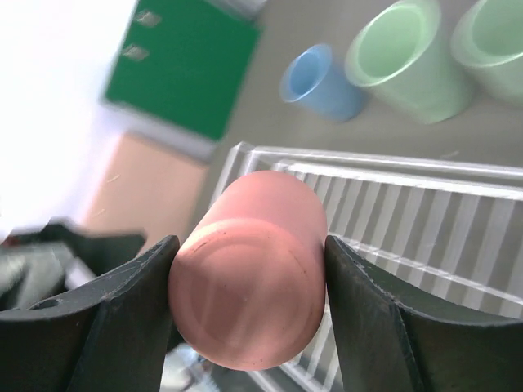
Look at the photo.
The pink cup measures 5.7 centimetres across.
